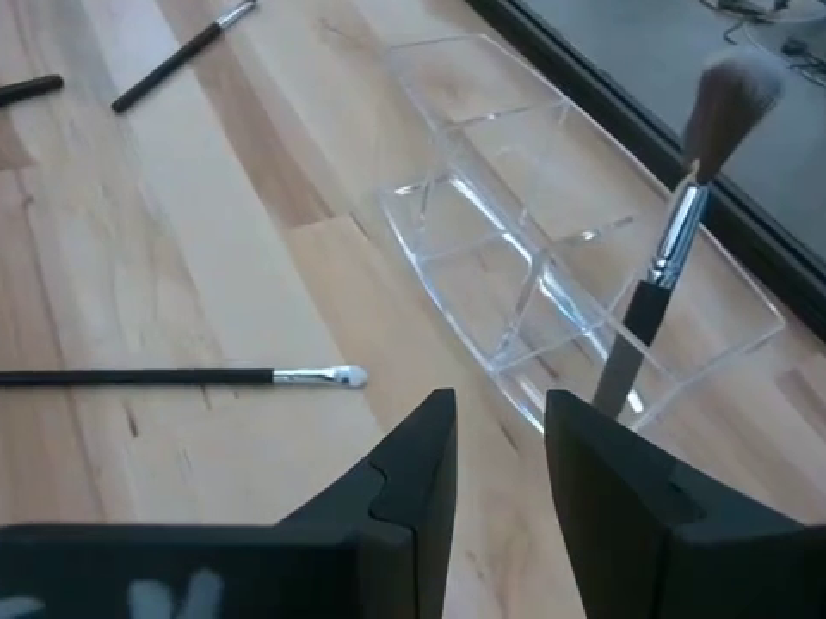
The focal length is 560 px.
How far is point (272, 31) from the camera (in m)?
0.373
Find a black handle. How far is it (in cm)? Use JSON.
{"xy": [210, 33], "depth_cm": 35.6}
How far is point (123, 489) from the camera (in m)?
0.189
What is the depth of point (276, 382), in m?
0.221
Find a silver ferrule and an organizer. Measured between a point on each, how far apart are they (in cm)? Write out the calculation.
Silver ferrule: at (670, 258), depth: about 18.0 cm
Organizer: at (523, 205), depth: about 31.1 cm
Offset across the image: about 5.1 cm
Depth offset = 31.1 - 18.0 = 13.1 cm
Distance = sqrt(offset across the image^2 + depth offset^2) = sqrt(5.1^2 + 13.1^2) = 14.1 cm
